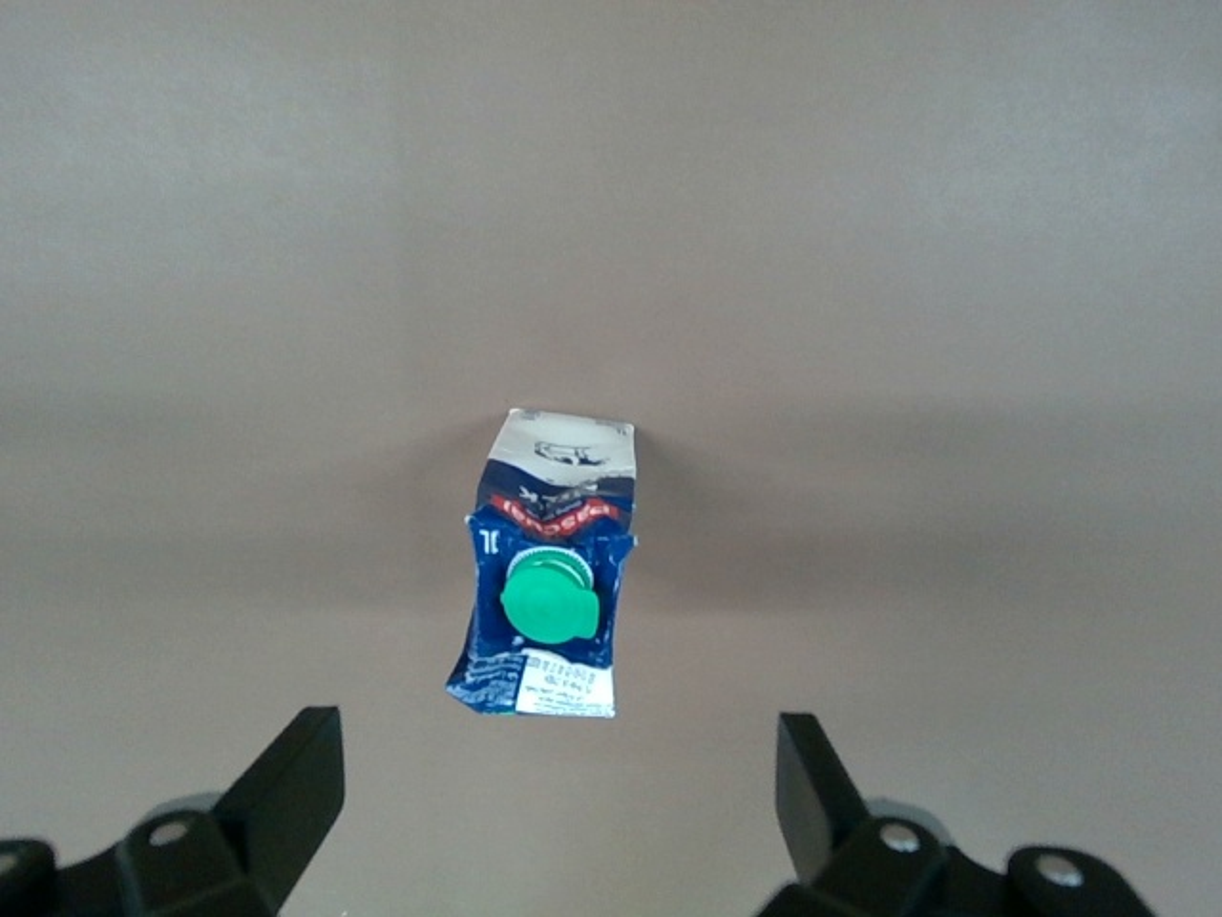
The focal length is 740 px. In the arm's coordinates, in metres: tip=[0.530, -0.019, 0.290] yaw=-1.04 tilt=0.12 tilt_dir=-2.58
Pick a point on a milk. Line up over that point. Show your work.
Milk: at (545, 575)
Where the gripper would land: (581, 557)
Offset right in the image ≈ -0.013 m
Offset up in the image ≈ -0.003 m
Image right, in the arm's axes = (cos(yaw), sin(yaw)) = (cos(-1.04), sin(-1.04)) = (0.506, -0.862)
Image up, in the arm's axes = (-sin(yaw), cos(yaw)) = (0.862, 0.506)
Move = offset right · image right + offset up · image up = -0.013 · (0.506, -0.862) + (-0.003) · (0.862, 0.506) = (-0.009, 0.010) m
New position = tip + move = (0.530, -0.019) + (-0.009, 0.010) = (0.521, -0.009) m
Length of the move = √((-0.009)² + 0.010²) = 0.013 m
Lined up already (within 0.02 m)? 0.013 < 0.02, so yes
